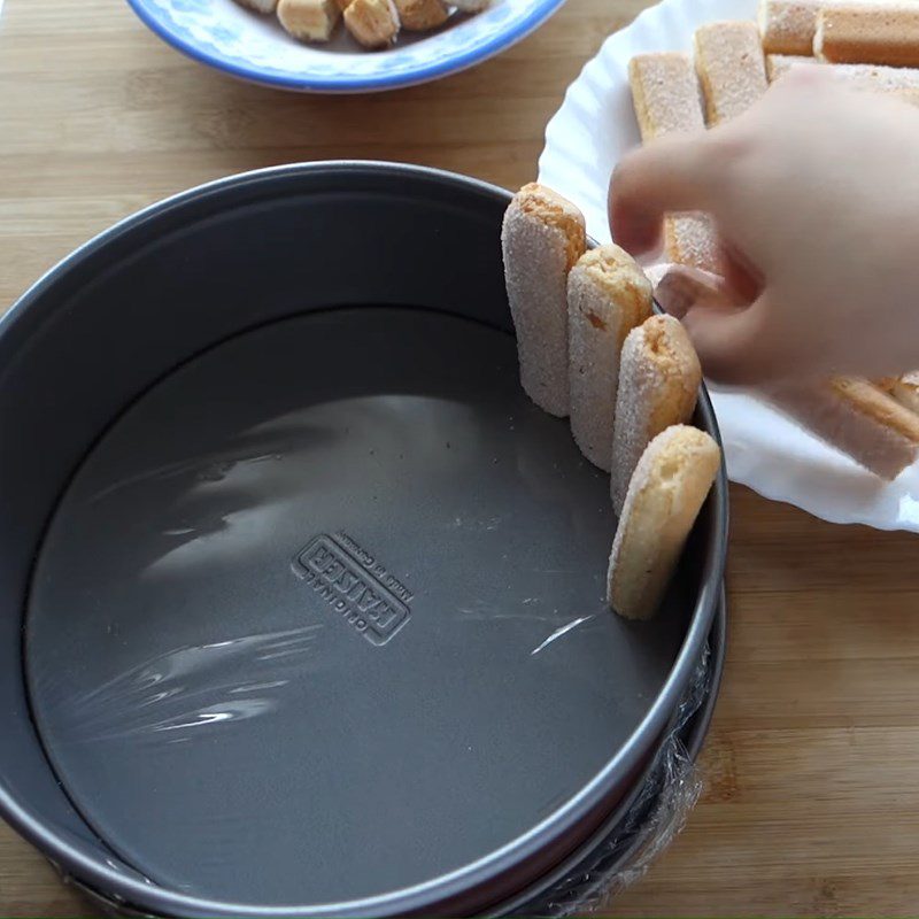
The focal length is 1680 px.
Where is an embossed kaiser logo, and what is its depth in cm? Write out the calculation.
Location: (355, 586)
Edges: (308, 545), (401, 627)
Size in pixels = √((401 − 308)² + (627 − 545)²) = 124 px
Real size ≈ 4.6 cm
Distance from the camera = focal length × real size / size in pixels = 1680 × 4.6 / 124 = 62.3 cm
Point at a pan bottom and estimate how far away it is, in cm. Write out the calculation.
Location: (333, 615)
Edges: (53, 762), (604, 477)
Size in pixels = √((604 − 53)² + (762 − 477)²) = 620 px
Real size ≈ 22.9 cm
Distance from the camera = focal length × real size / size in pixels = 1680 × 22.9 / 620 = 62.1 cm
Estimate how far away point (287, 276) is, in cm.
67.3
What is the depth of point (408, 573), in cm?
62.5
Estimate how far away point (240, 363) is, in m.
0.682
